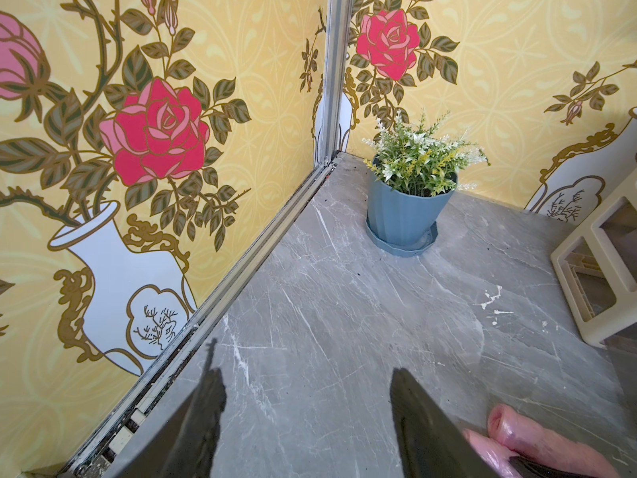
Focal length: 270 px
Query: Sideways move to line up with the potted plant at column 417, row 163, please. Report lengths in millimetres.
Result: It's 158 millimetres to the right.
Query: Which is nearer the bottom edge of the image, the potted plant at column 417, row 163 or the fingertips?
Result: The fingertips are nearer the bottom of the image than the potted plant at column 417, row 163.
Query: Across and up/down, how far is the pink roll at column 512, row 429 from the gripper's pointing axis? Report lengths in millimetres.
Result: Go 223 millimetres to the right and 217 millimetres down.
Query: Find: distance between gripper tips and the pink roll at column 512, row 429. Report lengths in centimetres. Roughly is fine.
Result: I'd put it at 33 centimetres.
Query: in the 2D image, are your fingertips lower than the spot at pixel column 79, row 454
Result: No.
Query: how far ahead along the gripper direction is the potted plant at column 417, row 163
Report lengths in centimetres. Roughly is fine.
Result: About 31 centimetres.
